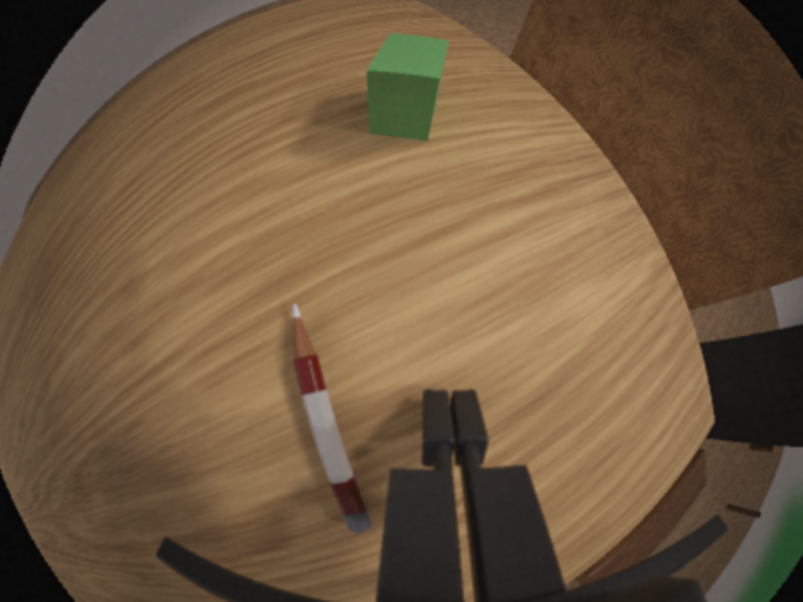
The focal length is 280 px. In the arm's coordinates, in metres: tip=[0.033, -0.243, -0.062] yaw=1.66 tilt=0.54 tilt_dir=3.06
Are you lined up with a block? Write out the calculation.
Block: at (404, 85)
Spot straight below the gripper: (446, 401)
Error right in the picture ≈ -0.021 m
Error up in the picture ≈ 0.121 m
Picture right, in the arm's axes = (cos(yaw), sin(yaw)) = (cos(1.66), sin(1.66)) = (-0.089, 0.996)
Picture up, in the arm's axes = (-sin(yaw), cos(yaw)) = (-0.996, -0.089)
Move = error right · picture right + error up · picture up = -0.021 · (-0.089, 0.996) + 0.121 · (-0.996, -0.089) = (-0.119, -0.032) m
Goal = tip + move = (0.033, -0.243) + (-0.119, -0.032) = (-0.086, -0.275) m
Length of the move = √((-0.119)² + (-0.032)²) = 0.123 m
Lined up (within 0.02 m)? 0.123 ≥ 0.02, so no
